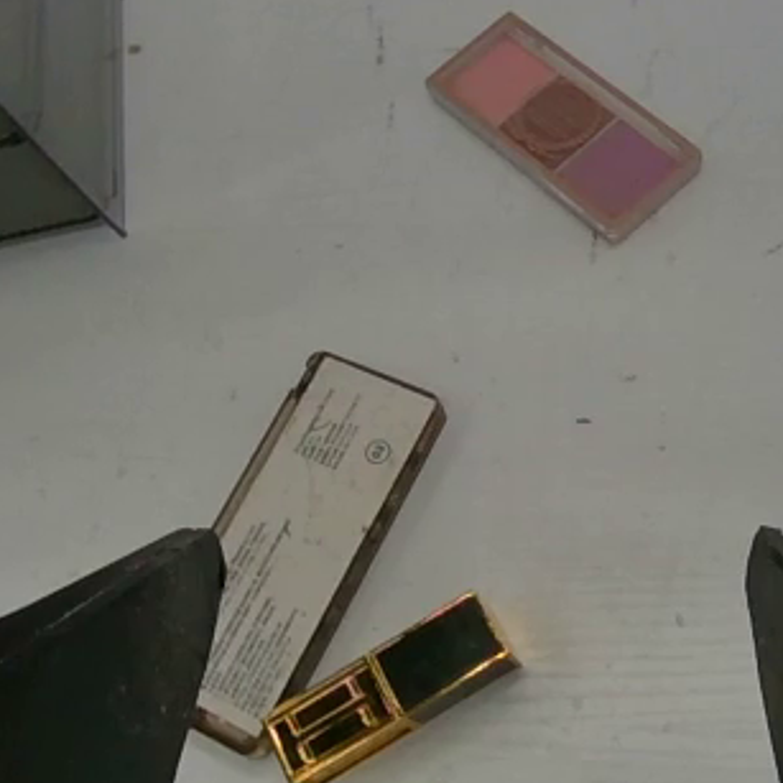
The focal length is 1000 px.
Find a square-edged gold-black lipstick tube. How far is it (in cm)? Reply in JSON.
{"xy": [439, 661], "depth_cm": 29.0}
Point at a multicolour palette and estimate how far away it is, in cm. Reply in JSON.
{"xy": [513, 87], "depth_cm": 38.2}
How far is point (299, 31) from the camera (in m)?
0.420
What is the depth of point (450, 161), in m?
0.383
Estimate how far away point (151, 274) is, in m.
0.385
